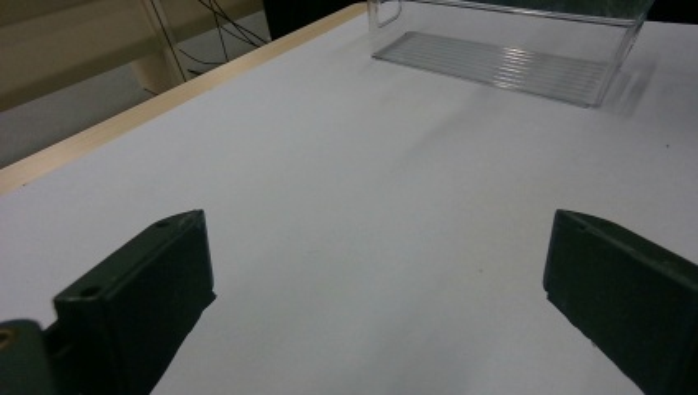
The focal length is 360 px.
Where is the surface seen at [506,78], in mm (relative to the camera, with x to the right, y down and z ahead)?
(159, -119, 356)

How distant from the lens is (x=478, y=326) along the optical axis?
0.18 metres

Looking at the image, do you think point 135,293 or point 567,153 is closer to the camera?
point 135,293

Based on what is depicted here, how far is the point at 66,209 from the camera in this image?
0.28 meters

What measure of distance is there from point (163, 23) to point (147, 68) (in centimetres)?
20.5

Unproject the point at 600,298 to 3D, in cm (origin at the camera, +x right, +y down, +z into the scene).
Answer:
(5.7, 2.3, 7.9)

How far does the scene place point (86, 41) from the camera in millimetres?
1335

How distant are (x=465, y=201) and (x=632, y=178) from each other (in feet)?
0.40

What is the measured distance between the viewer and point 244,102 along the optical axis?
388 millimetres

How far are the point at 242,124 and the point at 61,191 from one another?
16.4cm

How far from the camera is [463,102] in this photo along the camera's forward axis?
34.6cm

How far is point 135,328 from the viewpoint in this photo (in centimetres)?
6.2

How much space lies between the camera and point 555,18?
30.2 cm

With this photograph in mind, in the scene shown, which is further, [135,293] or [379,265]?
[379,265]

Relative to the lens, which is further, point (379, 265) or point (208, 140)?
point (208, 140)

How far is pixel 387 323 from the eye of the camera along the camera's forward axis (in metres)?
0.19

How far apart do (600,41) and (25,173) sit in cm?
55.1
